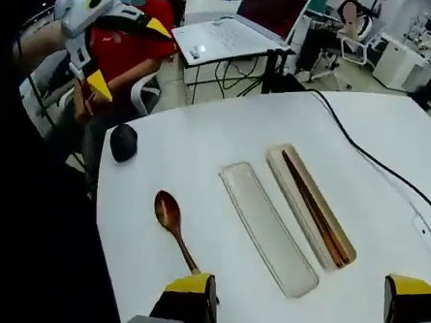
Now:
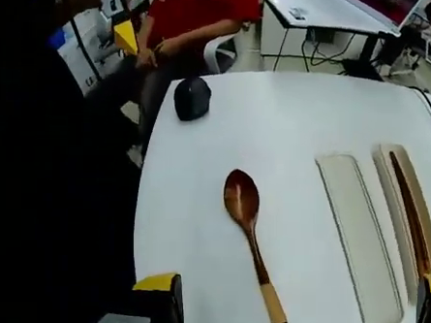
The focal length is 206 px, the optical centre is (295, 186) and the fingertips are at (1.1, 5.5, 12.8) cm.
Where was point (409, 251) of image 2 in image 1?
[311, 229]
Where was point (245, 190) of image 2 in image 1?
[169, 205]
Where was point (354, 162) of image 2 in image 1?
[250, 167]
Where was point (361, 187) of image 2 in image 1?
[257, 185]
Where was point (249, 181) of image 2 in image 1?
[170, 198]
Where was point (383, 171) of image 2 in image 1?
[275, 168]
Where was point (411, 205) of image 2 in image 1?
[305, 190]
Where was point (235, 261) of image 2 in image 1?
[171, 258]
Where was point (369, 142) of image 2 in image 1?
[263, 147]
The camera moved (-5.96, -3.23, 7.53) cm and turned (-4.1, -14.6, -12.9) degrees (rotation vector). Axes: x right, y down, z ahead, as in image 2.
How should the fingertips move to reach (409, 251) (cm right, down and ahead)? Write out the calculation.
In image 1: (311, 229)
Lens distortion: too large to triangulate
Estimated depth ~ 22.0 cm
Right of the camera ~ 14.2 cm
Down from the camera ~ 8.2 cm
From the fingertips = (right, down, depth) - fingertips = (14.2, 8.2, 22.0) - (1.1, 5.5, 12.8) = (13.1, 2.7, 9.2) cm
Between the fingers? no
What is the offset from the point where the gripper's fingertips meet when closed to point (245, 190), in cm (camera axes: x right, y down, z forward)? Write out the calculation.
In image 1: (169, 205)
Lens distortion: too large to triangulate
Estimated depth ~ 22.4 cm
Right of the camera ~ -5.6 cm
Down from the camera ~ 0.5 cm
From the fingertips = (right, down, depth) - fingertips = (-5.6, 0.5, 22.4) - (1.1, 5.5, 12.8) = (-6.7, -5.0, 9.6) cm
Between the fingers? no
